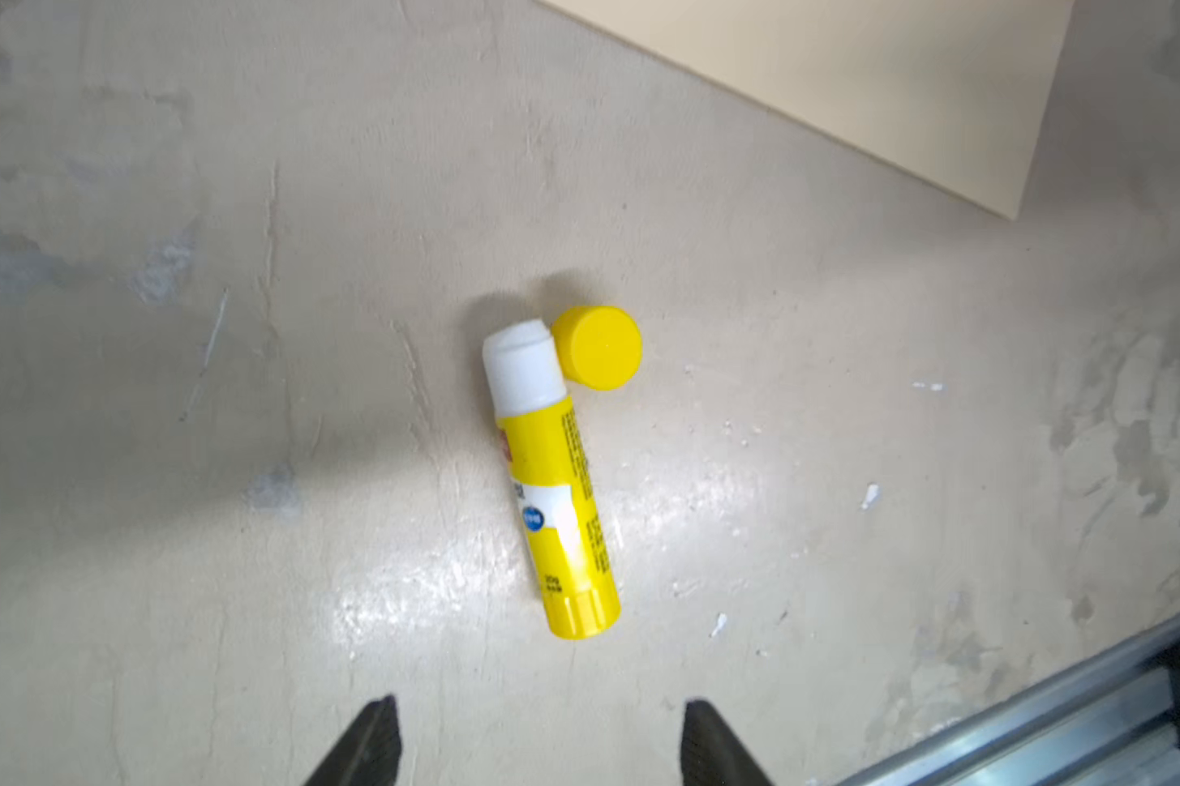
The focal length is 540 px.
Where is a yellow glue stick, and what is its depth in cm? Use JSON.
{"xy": [542, 443], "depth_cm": 16.7}
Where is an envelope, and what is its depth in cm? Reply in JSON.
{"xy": [877, 10], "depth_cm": 21.0}
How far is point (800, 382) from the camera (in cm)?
21.3
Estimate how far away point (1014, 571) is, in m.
0.244
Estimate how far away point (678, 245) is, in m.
0.198
